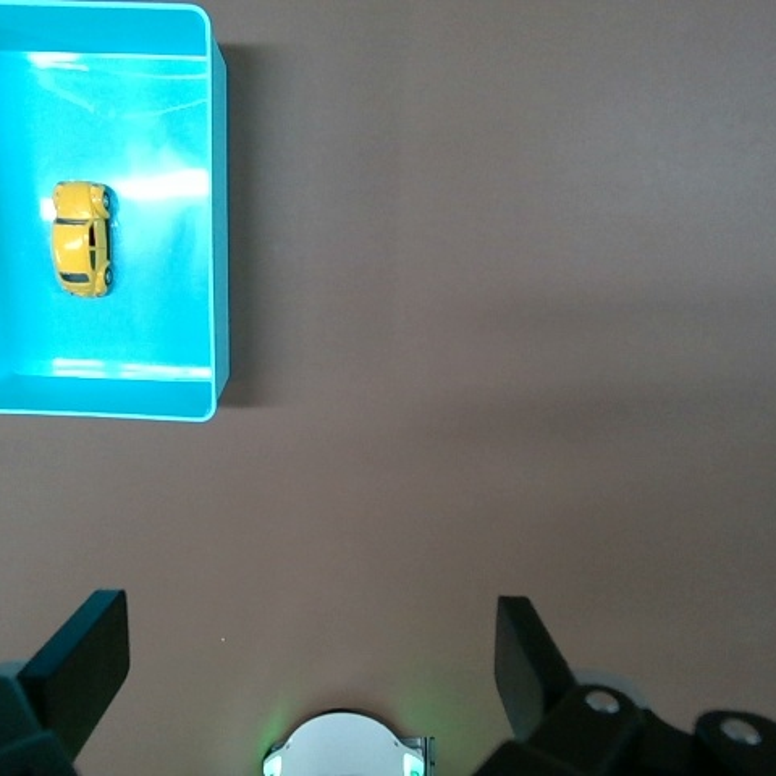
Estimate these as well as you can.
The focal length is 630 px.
the bin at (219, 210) offset from gripper (L/R)	Left: 10.5 cm
the bin vert. offset from the gripper axis, wrist cam	Up: 18.7 cm
forward gap from fingertips along the tool axis to the bin	39.1 cm
